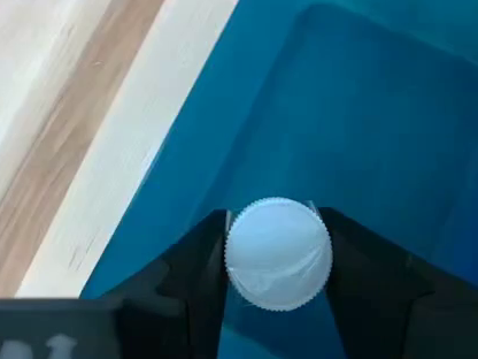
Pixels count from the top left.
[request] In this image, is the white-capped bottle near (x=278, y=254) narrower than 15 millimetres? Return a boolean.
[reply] False
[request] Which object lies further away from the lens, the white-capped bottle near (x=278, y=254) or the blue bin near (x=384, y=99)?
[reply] Comparing how far the white-capped bottle near (x=278, y=254) and the blue bin near (x=384, y=99) are from the camera, the farther is the blue bin.
